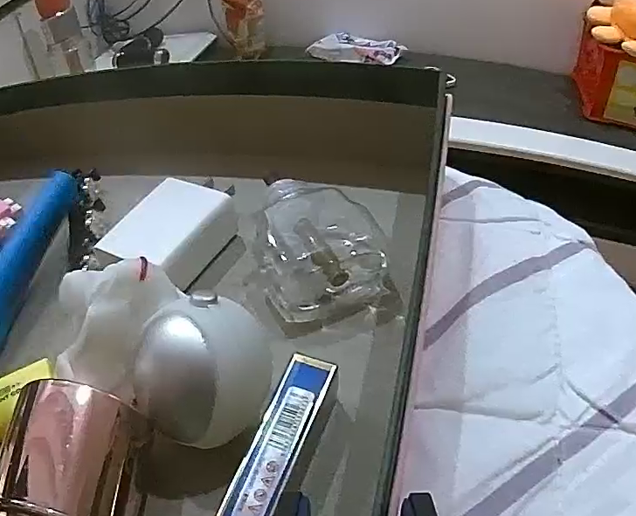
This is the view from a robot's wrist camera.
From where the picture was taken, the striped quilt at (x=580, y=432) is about 16.0 cm away.
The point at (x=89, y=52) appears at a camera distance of 102.5 cm.
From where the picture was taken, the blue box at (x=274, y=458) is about 14.2 cm away.
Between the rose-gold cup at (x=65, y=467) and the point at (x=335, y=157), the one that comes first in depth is the rose-gold cup at (x=65, y=467).
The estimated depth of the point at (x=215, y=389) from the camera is 14.2 cm.
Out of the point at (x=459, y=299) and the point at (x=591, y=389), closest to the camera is the point at (x=591, y=389).
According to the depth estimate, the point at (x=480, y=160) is 86.2 cm from the camera.
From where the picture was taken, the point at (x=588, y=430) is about 16.0 cm away.
